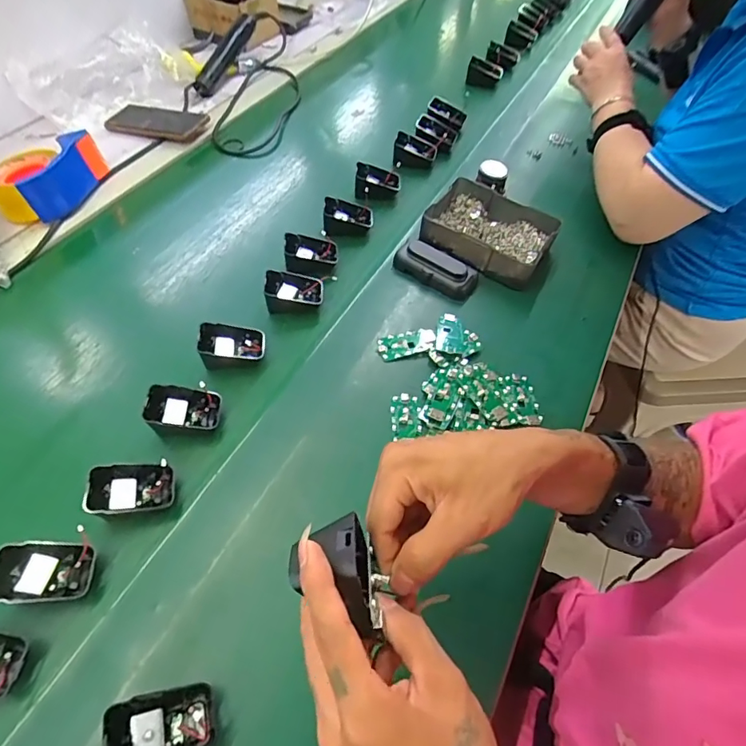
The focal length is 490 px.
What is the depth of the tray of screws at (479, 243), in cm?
65.3
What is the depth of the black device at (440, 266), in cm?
61.0
